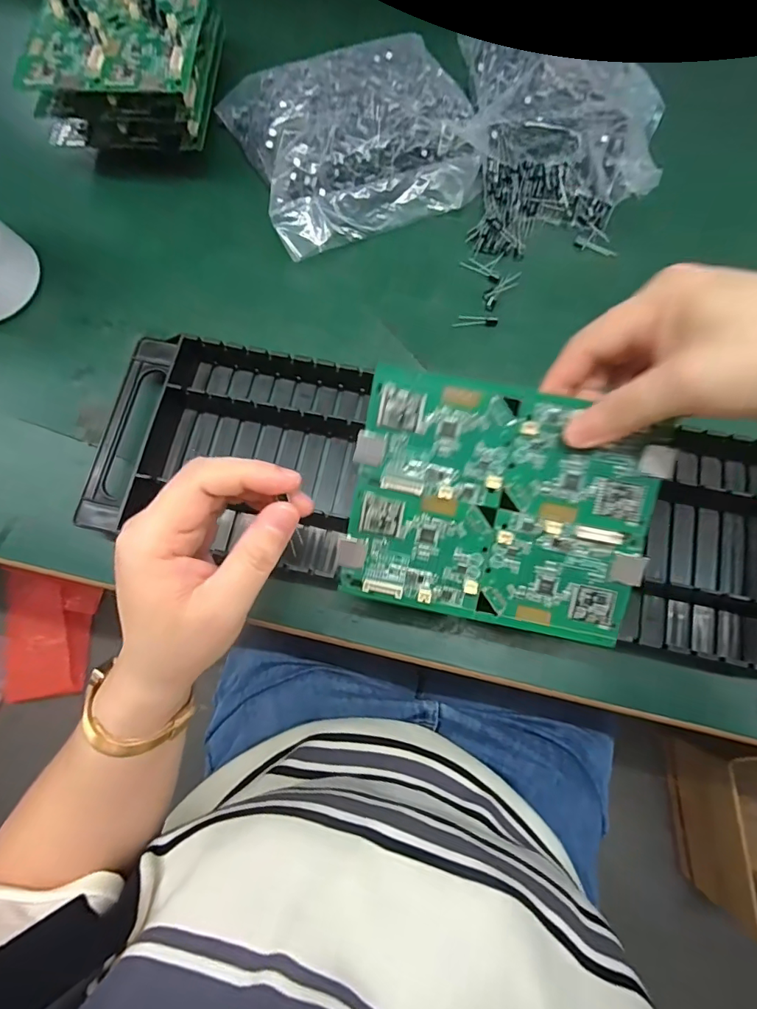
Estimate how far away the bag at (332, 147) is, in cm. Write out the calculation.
Edge pixels: (253, 168), (468, 98)
Physical size: about 17.2 cm
Size in pixels = sqrt((468 - 253)^2 + (168 - 98)^2) = 226 px
Focal length: about 470 px
Distance from the camera = focal length * physical size / size in pixels = 470 * 17.2 / 226 = 35.8 cm
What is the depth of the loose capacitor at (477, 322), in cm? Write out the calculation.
Edge pixels: (453, 322), (498, 322)
Physical size: about 3.3 cm
Size in pixels = 498 - 453 = 45 px
Distance from the camera = focal length * physical size / size in pixels = 470 * 3.3 / 45 = 34.5 cm
